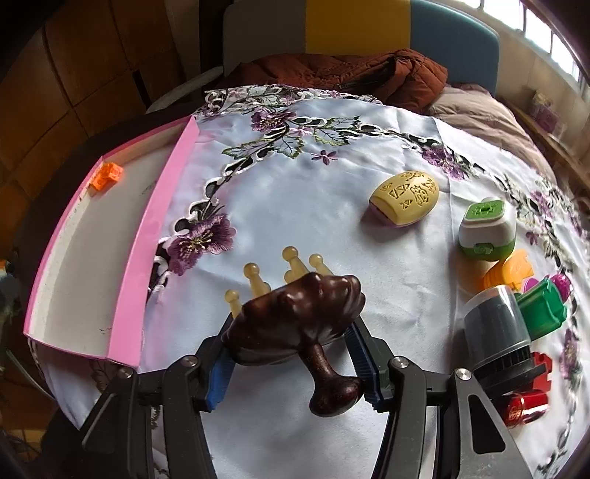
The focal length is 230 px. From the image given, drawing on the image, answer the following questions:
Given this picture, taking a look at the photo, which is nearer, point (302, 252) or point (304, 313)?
point (304, 313)

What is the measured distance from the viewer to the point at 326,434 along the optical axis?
0.094m

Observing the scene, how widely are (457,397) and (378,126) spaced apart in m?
0.297

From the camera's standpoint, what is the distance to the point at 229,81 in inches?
23.45

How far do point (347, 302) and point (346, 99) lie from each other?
0.355m

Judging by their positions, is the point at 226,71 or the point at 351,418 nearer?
the point at 351,418

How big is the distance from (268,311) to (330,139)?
218mm

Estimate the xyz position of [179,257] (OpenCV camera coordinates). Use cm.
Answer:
(-8.8, -0.1, 16.0)

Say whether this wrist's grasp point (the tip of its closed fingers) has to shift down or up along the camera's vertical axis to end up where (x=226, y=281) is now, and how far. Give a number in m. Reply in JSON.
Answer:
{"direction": "up", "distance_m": 0.021}

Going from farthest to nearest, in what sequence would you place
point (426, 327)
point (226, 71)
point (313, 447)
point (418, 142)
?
1. point (226, 71)
2. point (418, 142)
3. point (426, 327)
4. point (313, 447)

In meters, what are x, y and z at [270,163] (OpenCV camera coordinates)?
(-0.022, -0.092, 0.206)

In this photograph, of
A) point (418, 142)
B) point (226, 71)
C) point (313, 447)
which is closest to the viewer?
point (313, 447)

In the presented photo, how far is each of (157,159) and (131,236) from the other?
0.133m

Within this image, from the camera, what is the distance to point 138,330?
0.121 m

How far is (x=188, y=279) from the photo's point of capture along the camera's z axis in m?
0.146

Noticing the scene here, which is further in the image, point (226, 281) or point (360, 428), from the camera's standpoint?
point (226, 281)

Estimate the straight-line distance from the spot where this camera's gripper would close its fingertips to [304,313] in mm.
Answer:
51

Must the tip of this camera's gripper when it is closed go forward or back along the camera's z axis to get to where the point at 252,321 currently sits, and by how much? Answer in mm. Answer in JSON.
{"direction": "back", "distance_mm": 46}

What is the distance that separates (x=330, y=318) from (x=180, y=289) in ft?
0.358

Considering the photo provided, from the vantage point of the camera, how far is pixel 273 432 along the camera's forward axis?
96mm

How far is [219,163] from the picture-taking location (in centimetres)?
22.4

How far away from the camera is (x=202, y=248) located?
0.522 ft

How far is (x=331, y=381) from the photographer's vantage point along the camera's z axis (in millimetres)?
81

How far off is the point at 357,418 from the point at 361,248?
112 mm

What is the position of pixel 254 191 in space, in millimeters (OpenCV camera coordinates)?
(-33, -57, 186)

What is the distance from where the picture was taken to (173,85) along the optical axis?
3.015 ft

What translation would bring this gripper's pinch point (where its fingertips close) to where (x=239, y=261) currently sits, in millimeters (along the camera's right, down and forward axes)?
(-38, -34, 23)
